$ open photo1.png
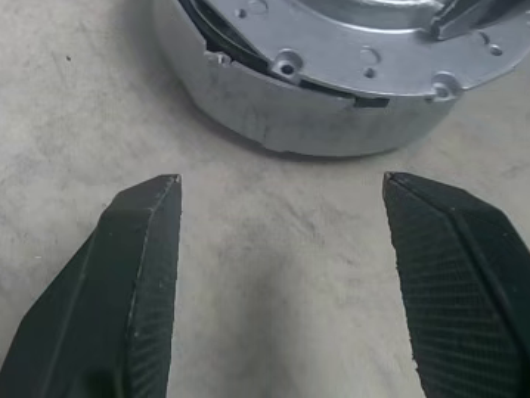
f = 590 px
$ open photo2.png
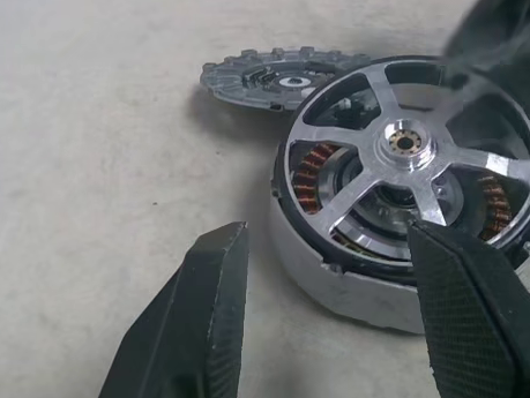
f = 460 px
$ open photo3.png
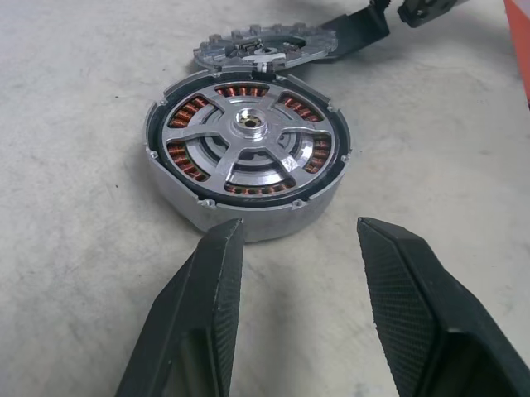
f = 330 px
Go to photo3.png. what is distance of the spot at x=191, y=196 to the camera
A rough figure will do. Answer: Approximately 4 in.
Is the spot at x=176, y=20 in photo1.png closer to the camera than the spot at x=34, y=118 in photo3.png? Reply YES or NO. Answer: YES.
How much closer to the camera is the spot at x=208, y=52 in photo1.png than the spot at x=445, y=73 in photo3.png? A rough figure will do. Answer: 3 in.
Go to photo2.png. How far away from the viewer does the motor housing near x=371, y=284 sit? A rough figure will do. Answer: Approximately 5 in.
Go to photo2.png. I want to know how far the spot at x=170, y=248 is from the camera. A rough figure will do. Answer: Approximately 6 in.
